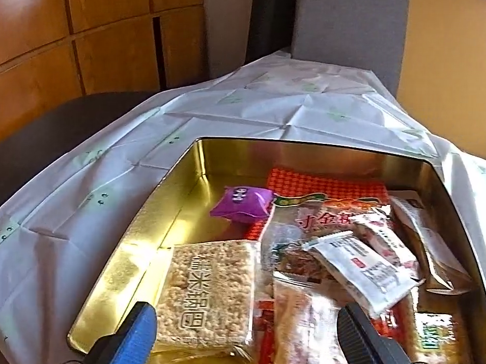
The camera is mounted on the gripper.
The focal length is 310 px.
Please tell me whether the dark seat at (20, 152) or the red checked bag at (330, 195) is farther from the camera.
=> The dark seat, by depth.
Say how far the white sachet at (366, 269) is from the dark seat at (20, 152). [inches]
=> Around 25 inches.
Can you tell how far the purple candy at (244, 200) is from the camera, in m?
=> Its depth is about 0.29 metres.
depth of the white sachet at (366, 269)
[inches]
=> I'd estimate 8 inches.
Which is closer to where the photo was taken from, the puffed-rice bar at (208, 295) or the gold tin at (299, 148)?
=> The puffed-rice bar is nearer the lens.
